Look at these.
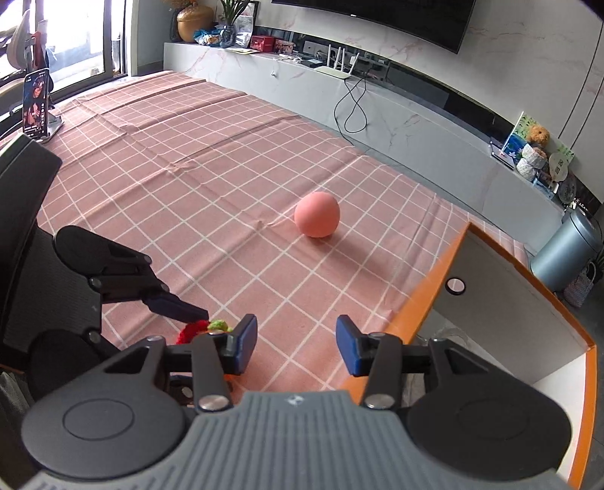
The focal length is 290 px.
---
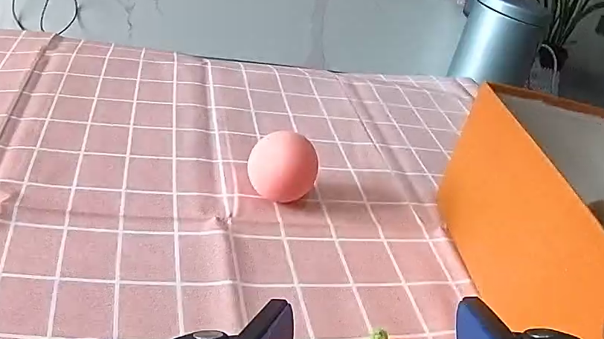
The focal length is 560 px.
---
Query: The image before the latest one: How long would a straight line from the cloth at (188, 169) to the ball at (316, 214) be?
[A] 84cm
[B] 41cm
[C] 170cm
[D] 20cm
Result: D
